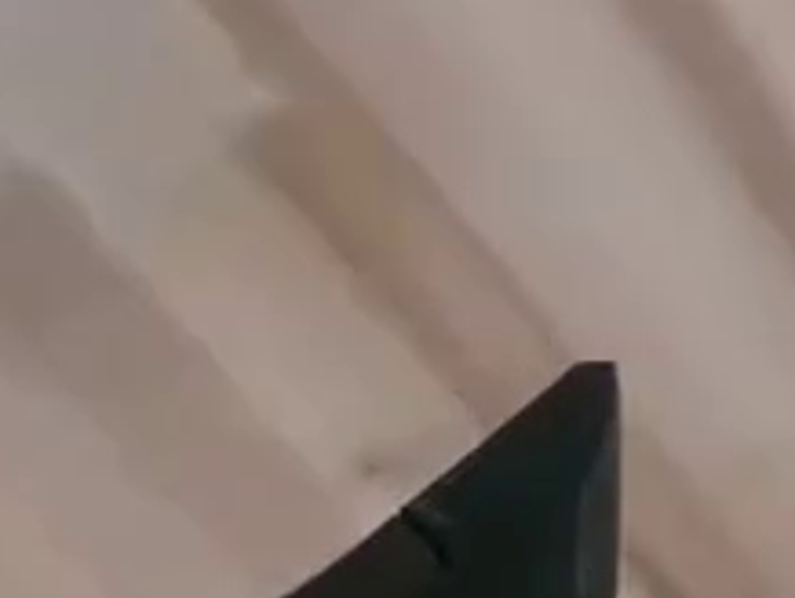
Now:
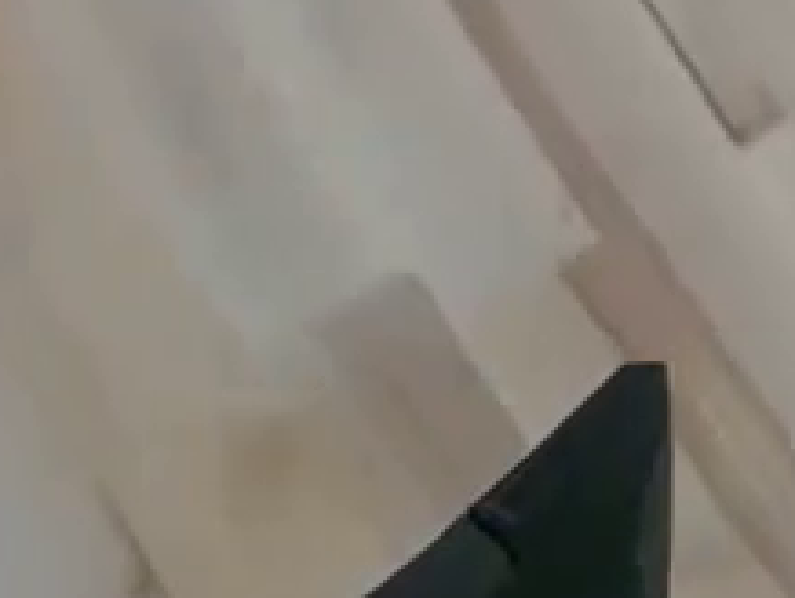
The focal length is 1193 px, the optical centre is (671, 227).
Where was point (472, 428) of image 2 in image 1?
[140, 353]
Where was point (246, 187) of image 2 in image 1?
out of view
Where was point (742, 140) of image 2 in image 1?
out of view
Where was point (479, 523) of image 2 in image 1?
on the gripper
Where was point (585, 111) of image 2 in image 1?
out of view
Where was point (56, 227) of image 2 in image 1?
out of view
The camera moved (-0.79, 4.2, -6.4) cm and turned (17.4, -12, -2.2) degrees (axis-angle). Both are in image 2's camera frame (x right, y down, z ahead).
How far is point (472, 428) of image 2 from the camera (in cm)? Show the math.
In image 1: (140, 353)
Lens distortion: small
Corrected for the turn = (140, 353) rotated by (-17.4, 12, 2.2) degrees = (379, 705)
Shift in y = 705 − 428 = 277 px
Pixels from centre = 705 − 227 = 478 px
Depth = (focal length × move down − pixels from centre × move ahead) / shift = (1193 × 4.2 − 478 × (-6.4)) / 277 = (5010.6 − (-3059.2)) / 277 = 8069.8 / 277 = 29.1 cm
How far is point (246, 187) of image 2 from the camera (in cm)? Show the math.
In image 1: out of view, so can't triangulate
Estimated depth ≈ 28.9 cm
